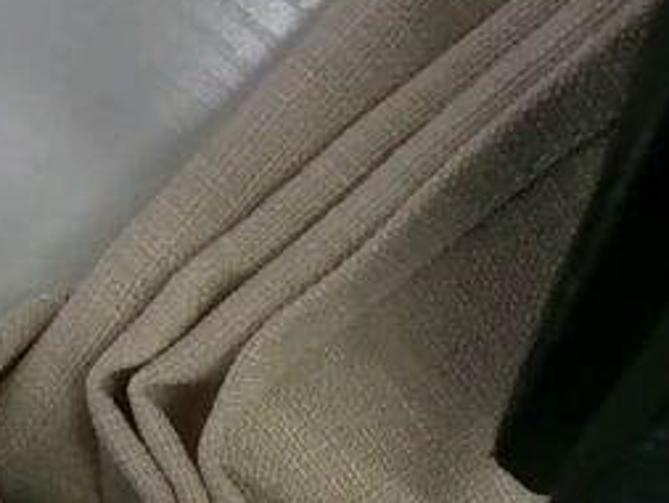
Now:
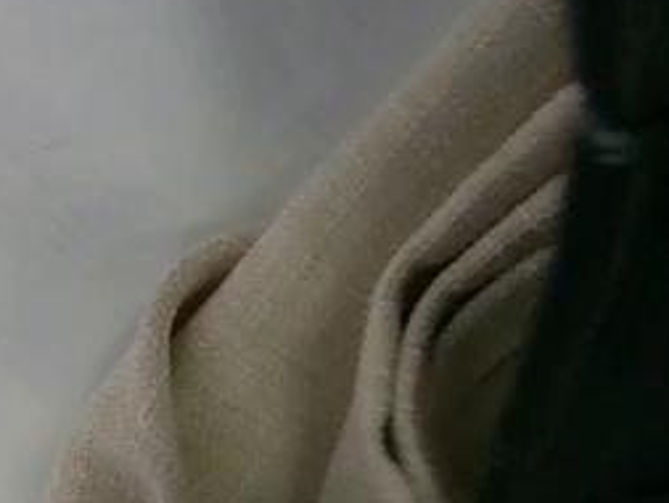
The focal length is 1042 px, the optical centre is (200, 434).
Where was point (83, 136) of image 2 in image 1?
out of view
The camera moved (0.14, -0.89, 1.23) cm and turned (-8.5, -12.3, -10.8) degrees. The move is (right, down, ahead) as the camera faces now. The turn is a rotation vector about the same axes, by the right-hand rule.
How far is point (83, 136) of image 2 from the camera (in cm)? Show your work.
Same point in image 1: out of view, so can't triangulate
Estimated depth: about 13.3 cm
